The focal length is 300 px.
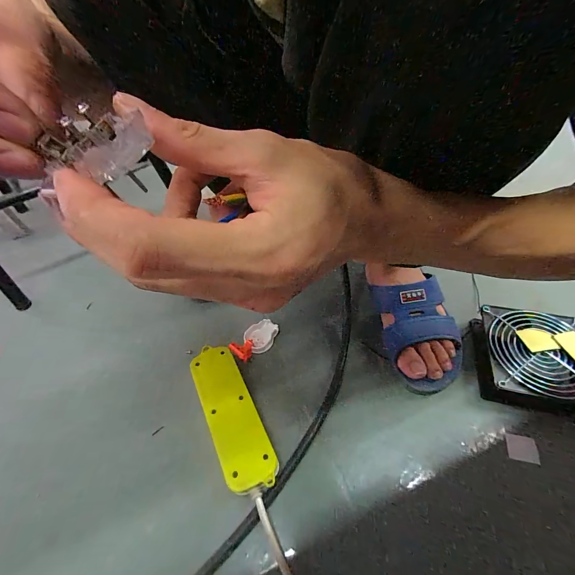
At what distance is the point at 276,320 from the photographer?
45.3 centimetres

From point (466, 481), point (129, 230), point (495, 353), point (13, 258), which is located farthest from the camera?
point (13, 258)

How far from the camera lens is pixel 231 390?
366mm

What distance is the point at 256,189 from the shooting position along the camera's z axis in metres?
0.122

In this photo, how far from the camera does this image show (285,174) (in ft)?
0.393

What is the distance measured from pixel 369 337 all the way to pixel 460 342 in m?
0.115

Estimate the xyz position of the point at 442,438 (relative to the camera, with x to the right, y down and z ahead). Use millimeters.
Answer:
(180, 175, 345)

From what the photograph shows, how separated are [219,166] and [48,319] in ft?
1.790

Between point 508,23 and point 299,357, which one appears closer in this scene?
point 508,23

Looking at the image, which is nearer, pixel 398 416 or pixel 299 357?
pixel 398 416

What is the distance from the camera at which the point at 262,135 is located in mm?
123

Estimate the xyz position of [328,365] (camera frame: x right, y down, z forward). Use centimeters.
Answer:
(5.5, 10.6, 40.6)

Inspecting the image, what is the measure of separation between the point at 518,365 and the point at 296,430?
271 mm

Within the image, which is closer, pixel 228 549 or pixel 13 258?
pixel 228 549

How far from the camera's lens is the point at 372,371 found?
15.39 inches

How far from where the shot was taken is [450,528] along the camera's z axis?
1.007 feet

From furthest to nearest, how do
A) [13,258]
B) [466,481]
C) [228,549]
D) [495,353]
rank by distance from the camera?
[13,258] > [495,353] > [466,481] > [228,549]

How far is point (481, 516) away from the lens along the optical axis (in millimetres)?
304

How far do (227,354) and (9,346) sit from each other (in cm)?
36.3

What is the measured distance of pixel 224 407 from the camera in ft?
1.158

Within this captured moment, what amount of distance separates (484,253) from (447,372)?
24.5 cm

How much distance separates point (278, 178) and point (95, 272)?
539 millimetres

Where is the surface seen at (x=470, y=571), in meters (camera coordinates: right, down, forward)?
(0.176, 0.273, 0.287)
